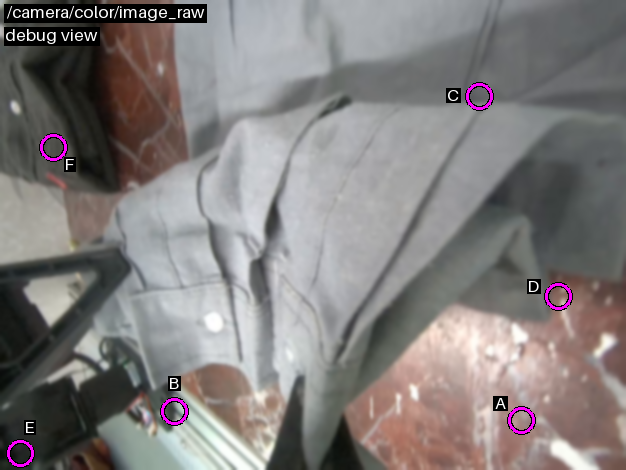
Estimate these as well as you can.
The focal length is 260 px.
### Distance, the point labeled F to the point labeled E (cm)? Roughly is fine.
32

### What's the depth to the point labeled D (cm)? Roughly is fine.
12

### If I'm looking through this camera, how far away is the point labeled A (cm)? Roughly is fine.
13

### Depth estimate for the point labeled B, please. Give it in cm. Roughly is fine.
37

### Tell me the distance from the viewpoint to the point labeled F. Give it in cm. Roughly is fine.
30

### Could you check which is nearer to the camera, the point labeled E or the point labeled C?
point labeled C

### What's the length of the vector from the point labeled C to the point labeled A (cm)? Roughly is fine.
15

